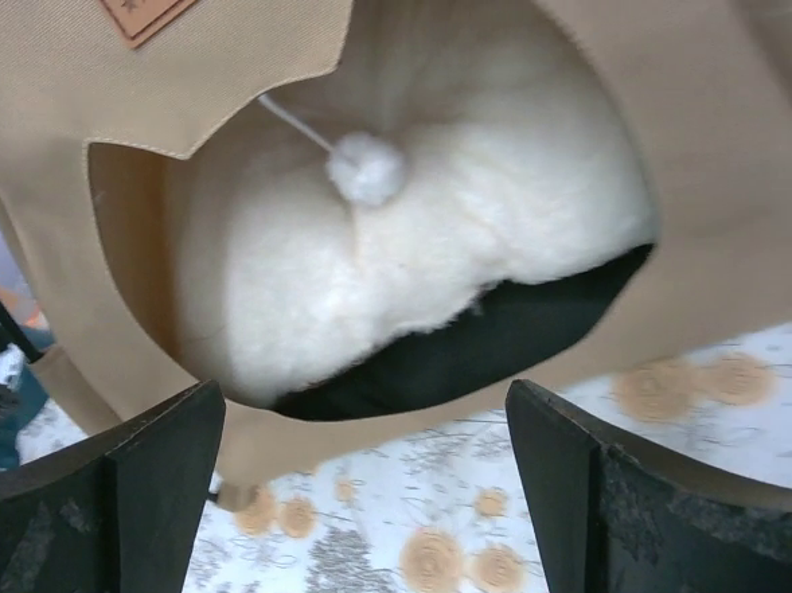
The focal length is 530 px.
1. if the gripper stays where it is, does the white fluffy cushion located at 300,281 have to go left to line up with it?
no
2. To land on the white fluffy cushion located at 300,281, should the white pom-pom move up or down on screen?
down
